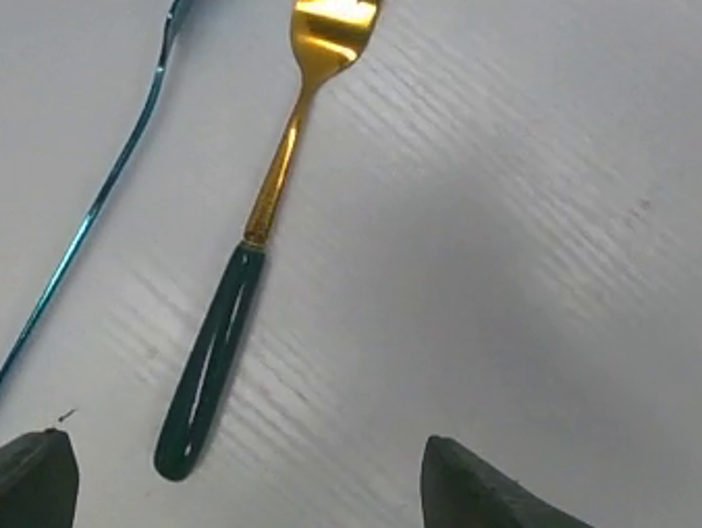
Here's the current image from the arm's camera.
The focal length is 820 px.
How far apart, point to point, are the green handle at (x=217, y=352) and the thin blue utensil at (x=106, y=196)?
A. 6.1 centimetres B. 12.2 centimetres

A.

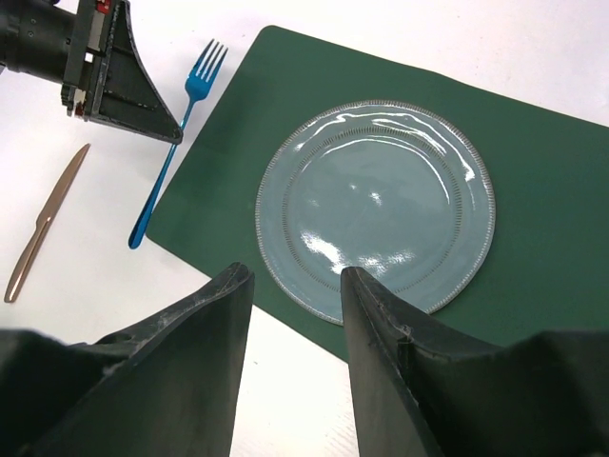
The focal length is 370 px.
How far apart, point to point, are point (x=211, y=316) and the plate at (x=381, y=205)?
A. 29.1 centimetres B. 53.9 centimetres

A.

